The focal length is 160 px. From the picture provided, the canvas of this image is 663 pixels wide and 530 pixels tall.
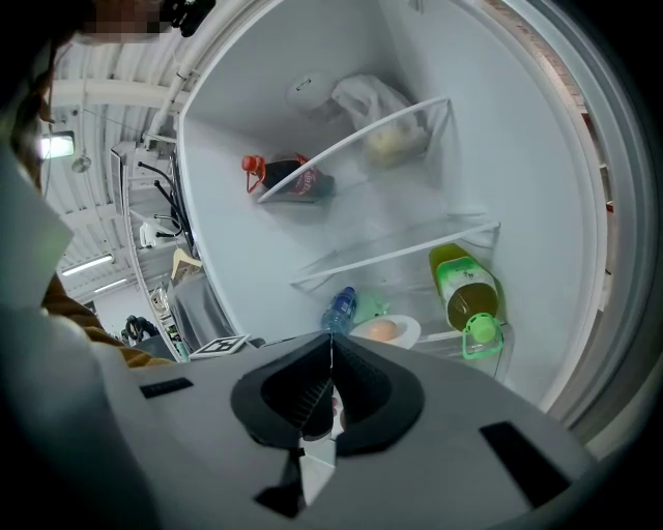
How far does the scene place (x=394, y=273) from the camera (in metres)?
0.527

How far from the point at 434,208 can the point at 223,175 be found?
562 mm

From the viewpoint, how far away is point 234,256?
253mm

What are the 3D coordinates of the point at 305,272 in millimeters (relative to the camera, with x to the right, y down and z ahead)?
(-73, 28, 408)

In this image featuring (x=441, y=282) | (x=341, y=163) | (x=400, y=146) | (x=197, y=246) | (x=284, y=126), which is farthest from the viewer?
(x=341, y=163)

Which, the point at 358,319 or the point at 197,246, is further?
the point at 358,319

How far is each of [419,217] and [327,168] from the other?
1.170 feet

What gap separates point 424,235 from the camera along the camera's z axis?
45.6cm

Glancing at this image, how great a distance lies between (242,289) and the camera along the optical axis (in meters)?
0.252

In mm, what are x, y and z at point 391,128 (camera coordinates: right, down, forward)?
(123, -282, 260)

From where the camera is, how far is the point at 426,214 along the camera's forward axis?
0.437 m

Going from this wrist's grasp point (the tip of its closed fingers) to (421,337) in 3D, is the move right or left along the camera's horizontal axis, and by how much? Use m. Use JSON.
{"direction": "right", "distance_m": 0.168}

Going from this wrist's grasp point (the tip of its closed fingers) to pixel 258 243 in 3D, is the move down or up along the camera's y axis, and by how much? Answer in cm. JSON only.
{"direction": "up", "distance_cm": 9.1}

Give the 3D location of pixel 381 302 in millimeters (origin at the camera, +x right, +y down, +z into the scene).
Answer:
(130, 108, 398)

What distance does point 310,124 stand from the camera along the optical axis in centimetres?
36.7

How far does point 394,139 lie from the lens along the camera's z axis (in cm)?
27.4

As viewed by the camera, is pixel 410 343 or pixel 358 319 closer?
pixel 410 343

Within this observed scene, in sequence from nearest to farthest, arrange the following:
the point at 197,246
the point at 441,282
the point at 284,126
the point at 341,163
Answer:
the point at 197,246 < the point at 441,282 < the point at 284,126 < the point at 341,163

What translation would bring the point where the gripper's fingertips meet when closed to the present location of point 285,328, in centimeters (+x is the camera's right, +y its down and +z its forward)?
(-9.2, 8.7, 20.1)

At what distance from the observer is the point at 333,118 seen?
1.195 feet

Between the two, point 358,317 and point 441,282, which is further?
point 358,317

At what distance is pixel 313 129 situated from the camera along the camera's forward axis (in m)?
0.393

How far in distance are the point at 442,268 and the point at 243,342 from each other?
35.0cm

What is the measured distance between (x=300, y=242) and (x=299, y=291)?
0.136 metres

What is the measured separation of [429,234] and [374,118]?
362mm

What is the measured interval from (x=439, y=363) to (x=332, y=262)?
1.583 feet

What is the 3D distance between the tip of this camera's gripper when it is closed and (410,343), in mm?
213
